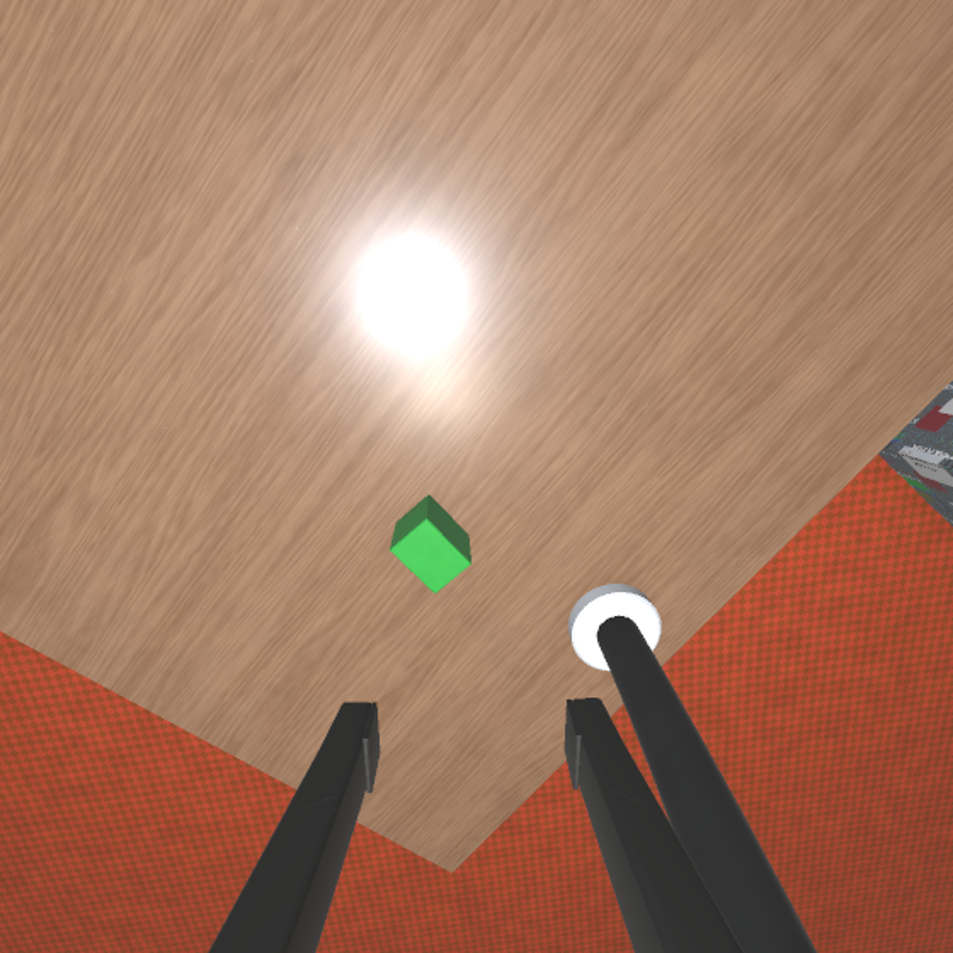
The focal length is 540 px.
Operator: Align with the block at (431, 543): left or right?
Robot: Left.
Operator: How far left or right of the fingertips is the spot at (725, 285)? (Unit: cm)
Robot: 21.8 centimetres right.
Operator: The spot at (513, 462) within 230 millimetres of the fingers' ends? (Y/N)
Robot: N.
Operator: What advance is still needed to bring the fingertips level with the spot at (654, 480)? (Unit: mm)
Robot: 356 millimetres.
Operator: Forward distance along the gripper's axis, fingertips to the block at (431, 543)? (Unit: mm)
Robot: 286 millimetres.
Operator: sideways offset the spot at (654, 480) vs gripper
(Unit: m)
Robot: 0.174 metres right.
